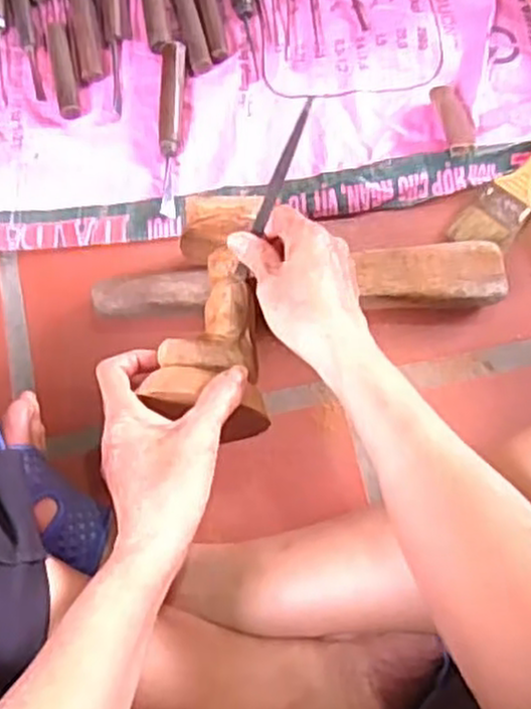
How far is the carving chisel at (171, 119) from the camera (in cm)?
69.3
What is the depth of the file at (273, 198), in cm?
57.0
